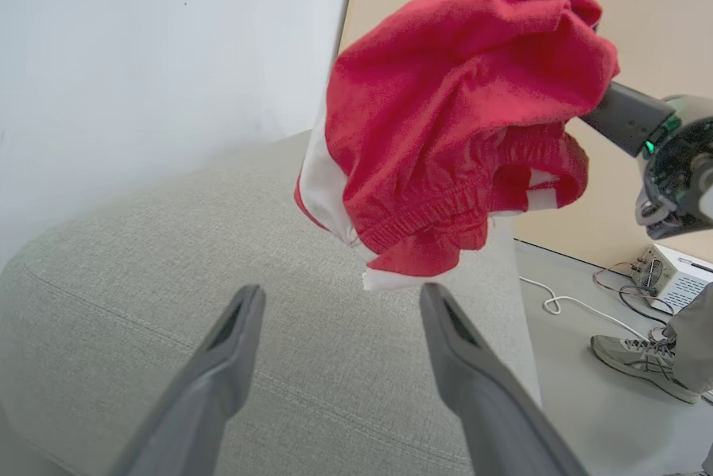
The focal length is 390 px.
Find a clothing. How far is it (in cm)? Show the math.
Position in the image: (443, 149)
Edge pixels: (397, 12), (508, 213)
Size in pixels = sqrt((508 - 397)^2 + (213 - 12)^2) = 230 px
True size: about 10.6 cm
Distance from the camera = focal length * true size / size in pixels = 390 * 10.6 / 230 = 18.0 cm
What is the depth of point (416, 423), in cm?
30.2
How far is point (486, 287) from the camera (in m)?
0.445
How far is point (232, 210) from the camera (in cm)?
46.4
